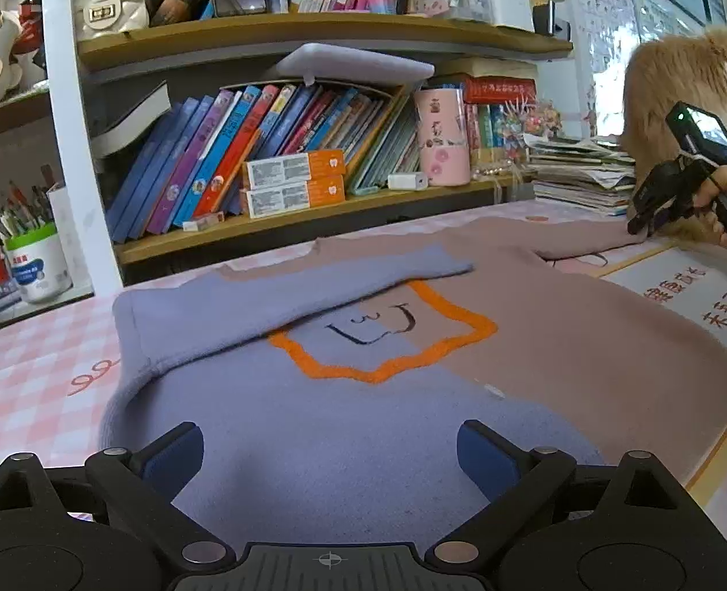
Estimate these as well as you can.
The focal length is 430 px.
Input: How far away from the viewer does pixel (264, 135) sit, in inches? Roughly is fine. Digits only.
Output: 24
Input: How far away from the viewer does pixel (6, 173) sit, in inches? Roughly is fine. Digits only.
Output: 22
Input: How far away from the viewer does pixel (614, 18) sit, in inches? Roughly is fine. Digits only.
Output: 47
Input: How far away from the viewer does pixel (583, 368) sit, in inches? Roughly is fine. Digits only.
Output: 9
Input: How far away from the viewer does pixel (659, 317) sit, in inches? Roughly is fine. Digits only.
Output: 10
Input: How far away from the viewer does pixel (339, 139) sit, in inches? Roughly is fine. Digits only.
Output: 26
